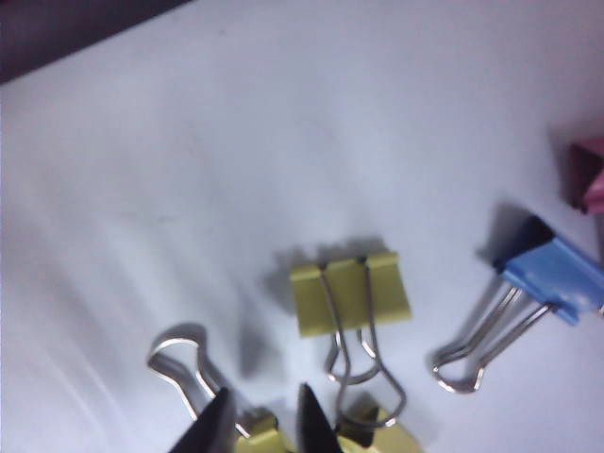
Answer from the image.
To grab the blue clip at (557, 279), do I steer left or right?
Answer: right
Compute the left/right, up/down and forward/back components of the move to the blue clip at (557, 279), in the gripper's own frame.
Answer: right: 65 mm, up: 22 mm, forward: 15 mm
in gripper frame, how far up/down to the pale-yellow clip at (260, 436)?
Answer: down: 21 mm
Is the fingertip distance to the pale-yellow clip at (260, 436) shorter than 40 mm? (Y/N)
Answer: Y
